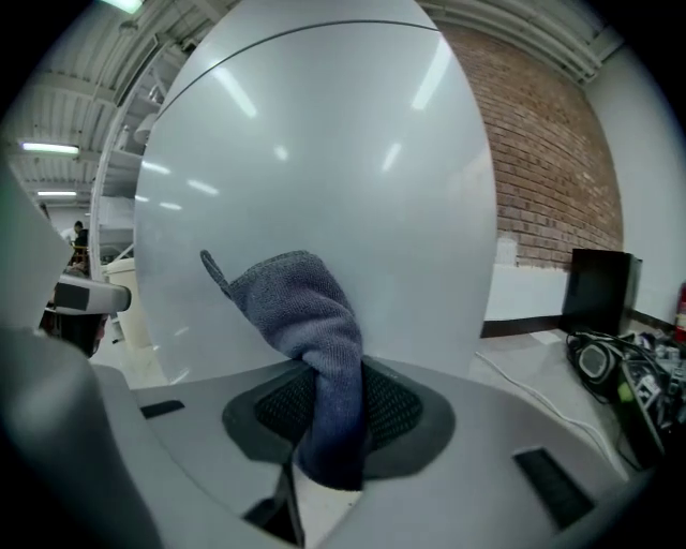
From the lens, the spot at (303, 415) is about 7.8 cm away.
The depth of the spot at (373, 370) is 8.6 cm.
The 3D distance between the spot at (303, 415) and the spot at (373, 370) comes to 5.0 cm.
